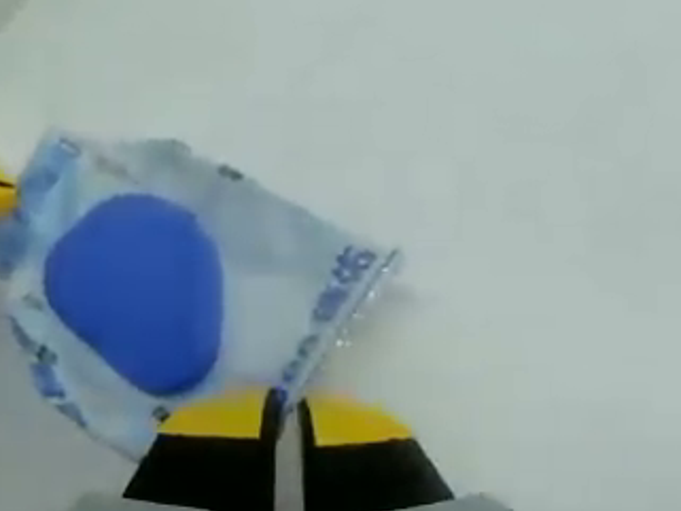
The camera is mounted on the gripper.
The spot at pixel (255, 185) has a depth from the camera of 173 mm.
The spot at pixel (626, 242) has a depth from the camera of 141 mm.
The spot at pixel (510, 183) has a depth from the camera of 163 mm.
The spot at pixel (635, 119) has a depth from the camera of 157 mm.
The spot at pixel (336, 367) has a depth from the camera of 151 mm.
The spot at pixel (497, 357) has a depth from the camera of 139 mm.
